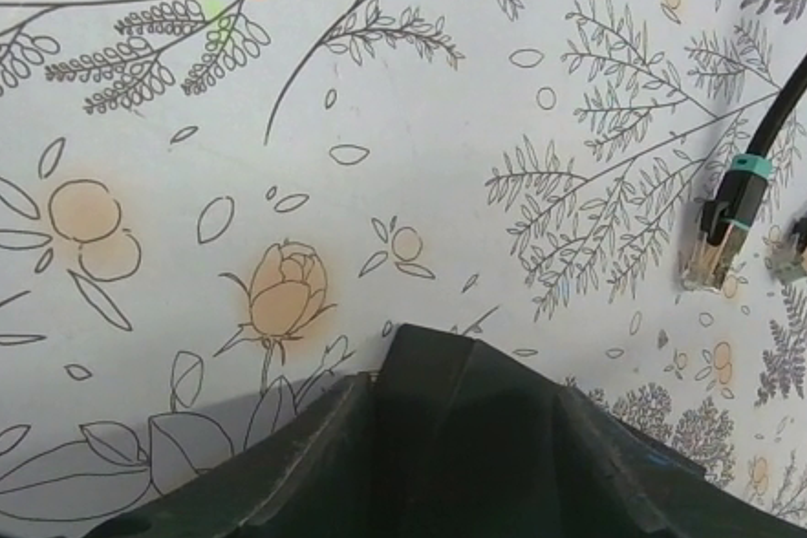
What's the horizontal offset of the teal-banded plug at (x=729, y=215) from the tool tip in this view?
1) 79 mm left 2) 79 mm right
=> 2)
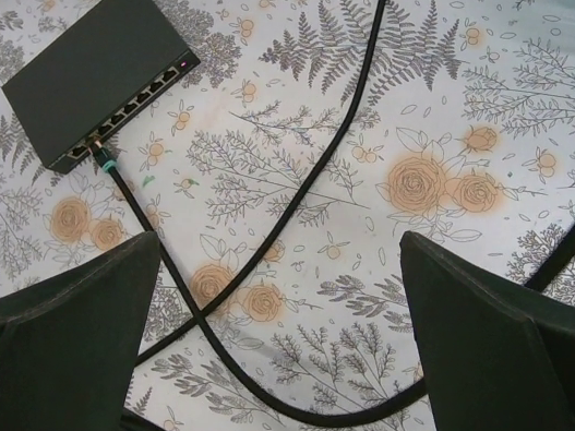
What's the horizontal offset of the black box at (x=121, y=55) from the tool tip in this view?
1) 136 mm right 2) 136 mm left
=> 2)
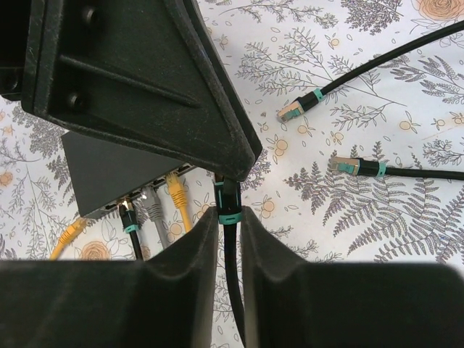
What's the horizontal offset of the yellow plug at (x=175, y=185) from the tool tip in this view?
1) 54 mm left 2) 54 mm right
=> 1)
